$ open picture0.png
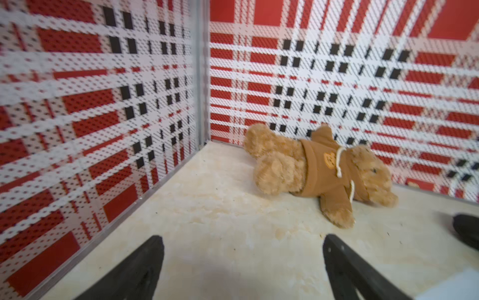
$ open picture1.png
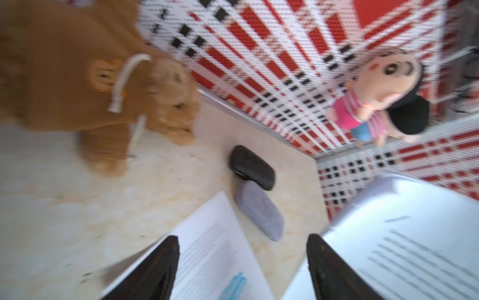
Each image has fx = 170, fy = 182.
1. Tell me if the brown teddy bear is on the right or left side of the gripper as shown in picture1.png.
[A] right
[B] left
[B] left
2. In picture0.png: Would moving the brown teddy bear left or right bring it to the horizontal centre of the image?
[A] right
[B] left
[B] left
